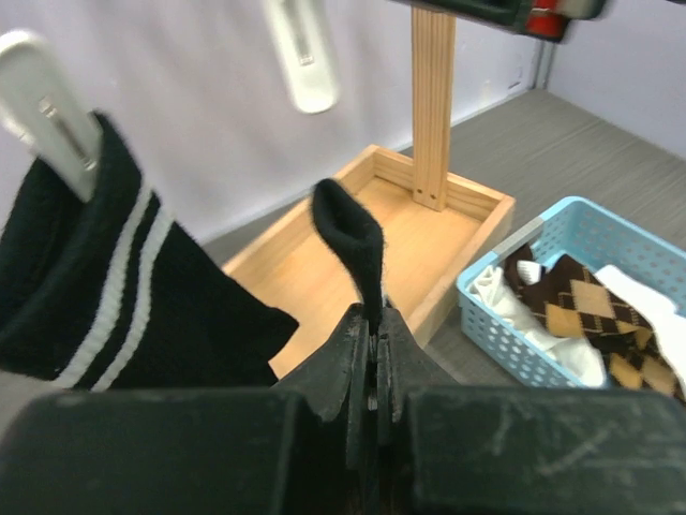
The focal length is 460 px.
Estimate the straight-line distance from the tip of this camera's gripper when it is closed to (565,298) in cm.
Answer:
38.1

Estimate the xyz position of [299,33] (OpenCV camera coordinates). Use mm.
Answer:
(-12, -66, 138)

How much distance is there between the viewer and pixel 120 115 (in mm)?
540

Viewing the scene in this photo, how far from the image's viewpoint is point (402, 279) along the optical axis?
0.575 meters

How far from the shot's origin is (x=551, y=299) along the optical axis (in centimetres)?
46.8

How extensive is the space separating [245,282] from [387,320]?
47.1cm

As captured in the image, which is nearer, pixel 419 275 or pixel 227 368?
pixel 227 368

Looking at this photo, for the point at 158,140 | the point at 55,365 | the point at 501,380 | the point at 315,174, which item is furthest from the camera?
the point at 315,174

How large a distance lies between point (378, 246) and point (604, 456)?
9.6 cm

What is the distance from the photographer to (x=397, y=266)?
591 mm

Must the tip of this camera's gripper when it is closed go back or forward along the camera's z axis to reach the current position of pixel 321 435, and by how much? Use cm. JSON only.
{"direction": "back", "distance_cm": 10.5}

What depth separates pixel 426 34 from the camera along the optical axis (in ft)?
1.592

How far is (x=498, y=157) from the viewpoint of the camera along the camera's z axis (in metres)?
0.732

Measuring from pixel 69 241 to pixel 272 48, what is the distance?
0.525m

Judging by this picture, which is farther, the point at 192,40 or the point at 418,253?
the point at 418,253

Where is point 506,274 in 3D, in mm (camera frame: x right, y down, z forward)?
(177, 18, 488)

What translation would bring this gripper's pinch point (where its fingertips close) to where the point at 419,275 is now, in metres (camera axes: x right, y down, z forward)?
(0.088, 0.003, 0.429)

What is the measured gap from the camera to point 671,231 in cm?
58.6

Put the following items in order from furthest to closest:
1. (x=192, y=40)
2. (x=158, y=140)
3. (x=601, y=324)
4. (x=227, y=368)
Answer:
(x=158, y=140), (x=192, y=40), (x=601, y=324), (x=227, y=368)

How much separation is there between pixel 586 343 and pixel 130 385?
436 mm

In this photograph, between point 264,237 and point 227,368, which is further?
point 264,237

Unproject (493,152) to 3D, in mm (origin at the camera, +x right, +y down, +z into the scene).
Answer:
(247, -171, 740)

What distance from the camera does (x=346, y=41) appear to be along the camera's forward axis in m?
0.630

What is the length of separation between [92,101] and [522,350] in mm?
515

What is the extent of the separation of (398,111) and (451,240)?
0.263 meters

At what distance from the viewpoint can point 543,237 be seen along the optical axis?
1.741ft

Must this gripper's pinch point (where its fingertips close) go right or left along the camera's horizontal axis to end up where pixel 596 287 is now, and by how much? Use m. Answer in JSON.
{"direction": "right", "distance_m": 0.246}
